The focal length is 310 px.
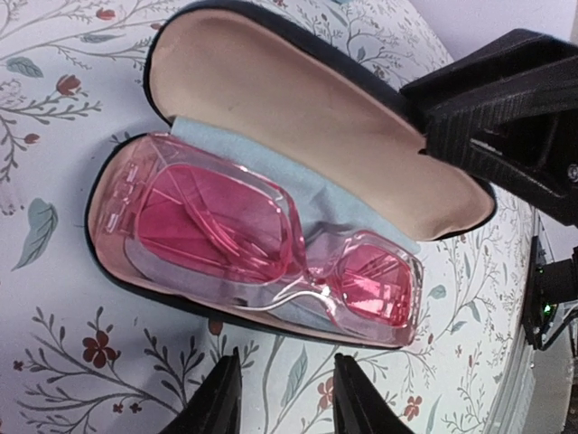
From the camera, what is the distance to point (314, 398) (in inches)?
4.93

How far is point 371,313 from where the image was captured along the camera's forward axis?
0.118m

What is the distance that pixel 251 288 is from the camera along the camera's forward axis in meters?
0.093

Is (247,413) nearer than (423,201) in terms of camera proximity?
Yes

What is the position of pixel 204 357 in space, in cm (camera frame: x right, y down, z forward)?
(-3.2, 5.6, 10.7)

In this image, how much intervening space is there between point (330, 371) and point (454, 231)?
0.306 feet

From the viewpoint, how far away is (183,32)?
0.074 metres

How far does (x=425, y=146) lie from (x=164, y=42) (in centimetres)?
8.9

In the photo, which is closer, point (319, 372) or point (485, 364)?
point (319, 372)

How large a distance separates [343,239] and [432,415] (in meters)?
0.154

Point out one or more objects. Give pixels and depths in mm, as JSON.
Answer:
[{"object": "pink-red sunglasses", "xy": [263, 244], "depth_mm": 100}, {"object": "open black oval case", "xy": [298, 118], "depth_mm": 105}]

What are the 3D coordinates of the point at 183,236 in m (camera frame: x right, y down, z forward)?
(-0.030, 0.007, 0.087)

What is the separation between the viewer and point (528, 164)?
9.5 cm

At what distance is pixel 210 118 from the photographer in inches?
4.27

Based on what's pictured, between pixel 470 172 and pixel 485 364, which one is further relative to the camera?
pixel 485 364

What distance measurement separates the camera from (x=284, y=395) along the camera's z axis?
0.389 feet

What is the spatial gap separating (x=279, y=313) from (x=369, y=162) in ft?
0.219

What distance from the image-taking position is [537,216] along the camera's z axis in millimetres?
473
